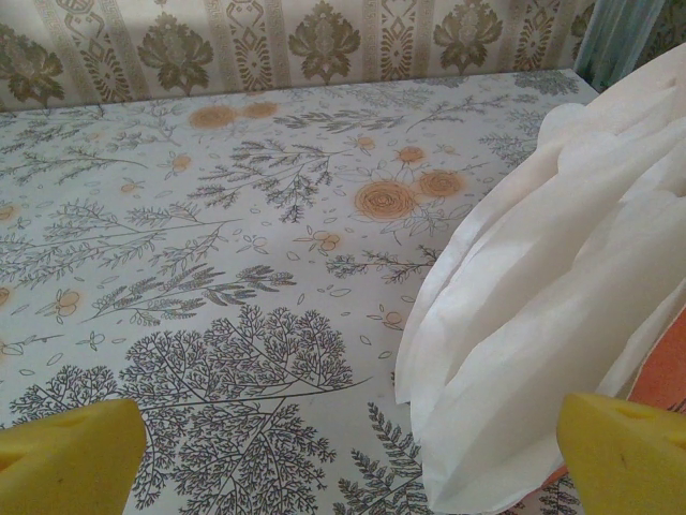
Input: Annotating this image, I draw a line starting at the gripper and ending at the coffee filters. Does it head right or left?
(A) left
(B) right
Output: B
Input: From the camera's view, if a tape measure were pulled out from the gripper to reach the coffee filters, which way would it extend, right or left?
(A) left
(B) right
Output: B
